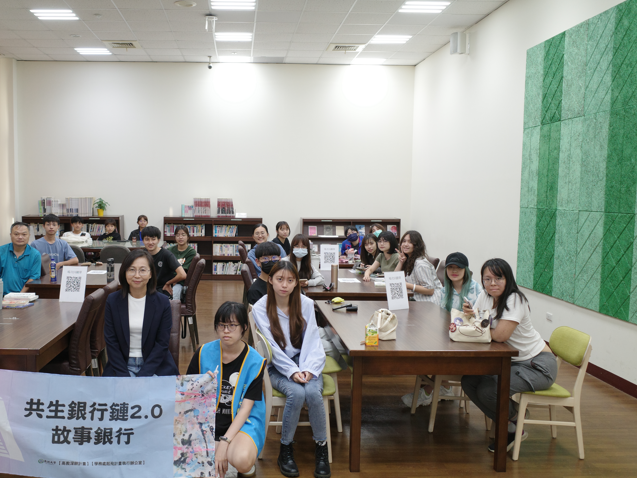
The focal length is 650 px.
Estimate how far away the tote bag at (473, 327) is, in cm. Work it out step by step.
Opposite edges: (449, 326), (490, 326)
Actual span ≈ 25.7 cm
Apparent span = 490 - 449 = 41 px
Depth = focal length * actual span / apparent span = 650 * 25.7 / 41 = 407.4 cm
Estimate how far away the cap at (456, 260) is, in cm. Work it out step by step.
Opposite edges: (445, 262), (468, 262)
Actual span ≈ 17.1 cm
Apparent span = 468 - 445 = 23 px
Depth = focal length * actual span / apparent span = 650 * 17.1 / 23 = 483.3 cm
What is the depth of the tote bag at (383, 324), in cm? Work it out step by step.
Opposite edges: (383, 308), (383, 340)
Actual span ≈ 20.5 cm
Apparent span = 340 - 308 = 32 px
Depth = focal length * actual span / apparent span = 650 * 20.5 / 32 = 416.4 cm
